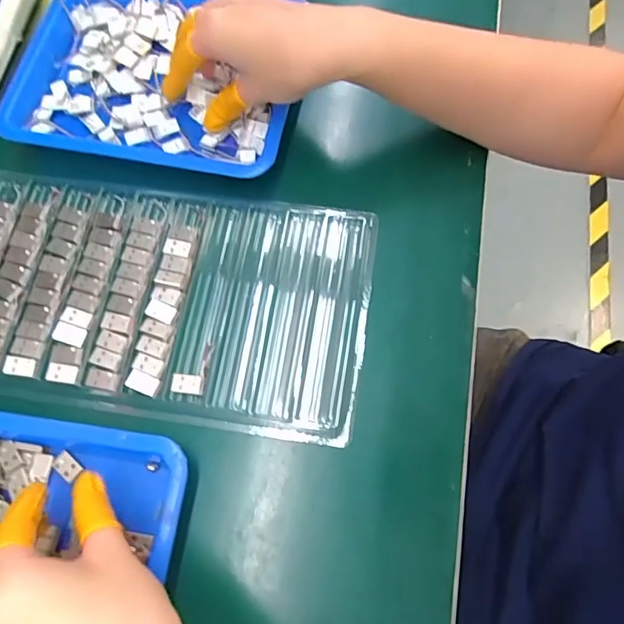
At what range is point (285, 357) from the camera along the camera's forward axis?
32.3cm

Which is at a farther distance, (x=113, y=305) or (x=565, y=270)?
(x=565, y=270)

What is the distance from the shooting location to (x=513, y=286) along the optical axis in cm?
114.8

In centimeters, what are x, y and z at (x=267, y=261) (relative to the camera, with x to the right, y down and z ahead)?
(-3.2, -3.5, 34.5)

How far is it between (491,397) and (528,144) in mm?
227

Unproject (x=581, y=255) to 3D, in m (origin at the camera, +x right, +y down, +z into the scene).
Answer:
(0.597, -0.123, 1.107)

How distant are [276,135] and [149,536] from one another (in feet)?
0.898

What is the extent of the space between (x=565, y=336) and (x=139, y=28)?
1.065 metres

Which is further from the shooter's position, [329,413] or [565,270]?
[565,270]

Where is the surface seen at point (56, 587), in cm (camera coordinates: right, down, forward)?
(-10.5, 11.4, 19.3)

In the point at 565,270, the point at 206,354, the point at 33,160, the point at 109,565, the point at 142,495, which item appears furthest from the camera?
the point at 565,270

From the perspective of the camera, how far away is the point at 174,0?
1.347 feet

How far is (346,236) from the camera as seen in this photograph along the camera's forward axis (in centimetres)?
34.7

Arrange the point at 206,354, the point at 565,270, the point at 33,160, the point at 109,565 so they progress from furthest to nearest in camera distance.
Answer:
the point at 565,270 → the point at 33,160 → the point at 206,354 → the point at 109,565

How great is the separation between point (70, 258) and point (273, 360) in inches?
6.41

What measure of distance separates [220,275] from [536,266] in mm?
980

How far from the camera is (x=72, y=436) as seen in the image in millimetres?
281

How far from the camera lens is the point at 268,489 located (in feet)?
0.952

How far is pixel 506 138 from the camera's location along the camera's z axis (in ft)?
1.176

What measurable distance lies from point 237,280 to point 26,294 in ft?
0.485

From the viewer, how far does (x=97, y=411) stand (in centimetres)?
31.1

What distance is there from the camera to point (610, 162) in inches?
13.94

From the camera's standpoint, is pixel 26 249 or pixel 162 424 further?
pixel 26 249
